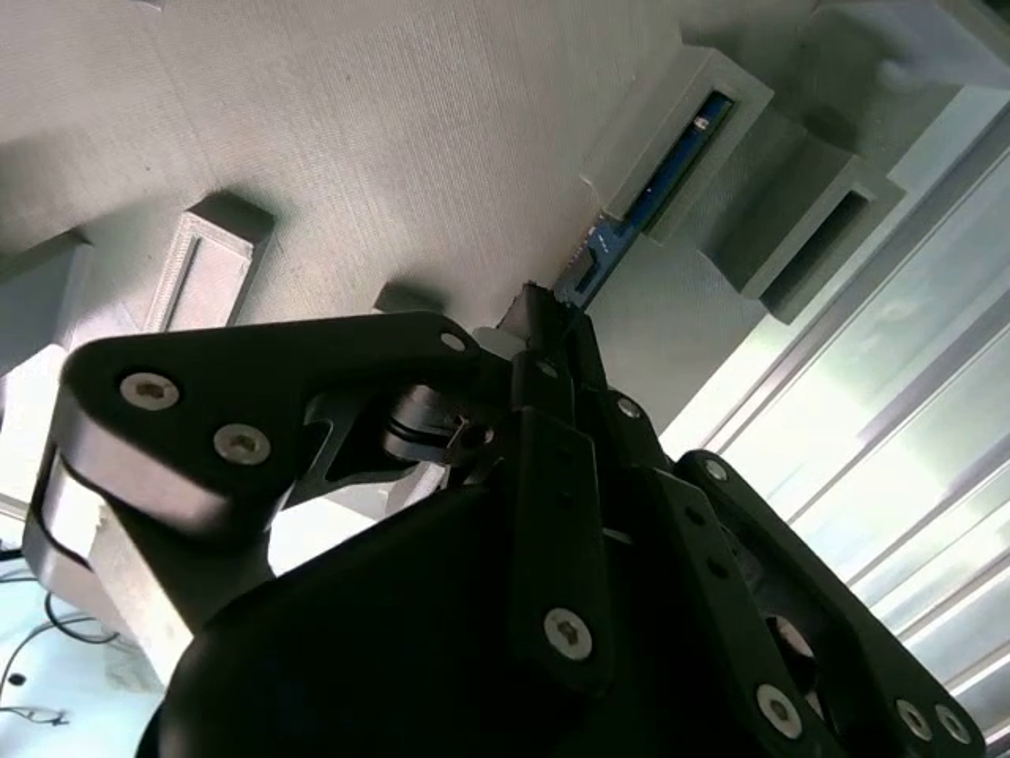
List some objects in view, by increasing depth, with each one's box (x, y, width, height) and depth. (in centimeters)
gray slotted block: [582, 46, 191, 194], 12.3 cm
gray slotted block: [709, 133, 195, 189], 12.5 cm
gray slotted block: [145, 194, 130, 138], 14.4 cm

